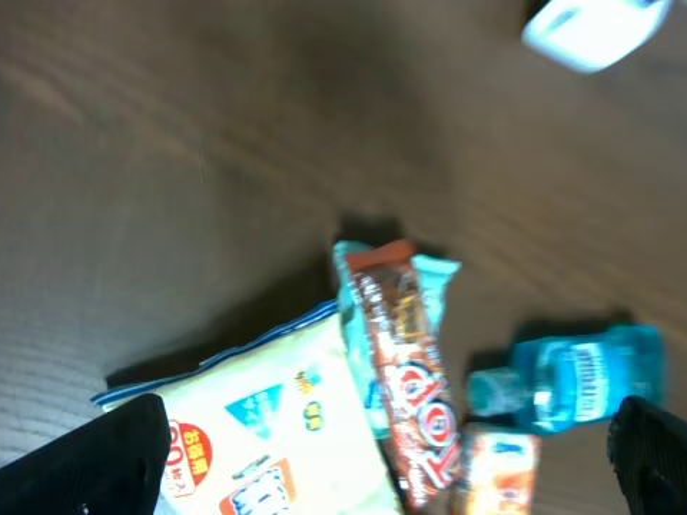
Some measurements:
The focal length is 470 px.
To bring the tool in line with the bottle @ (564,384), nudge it right.
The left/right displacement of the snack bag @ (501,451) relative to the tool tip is eight centimetres to the right.
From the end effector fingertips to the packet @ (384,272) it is nineteen centimetres.
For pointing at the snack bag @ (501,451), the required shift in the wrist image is down.
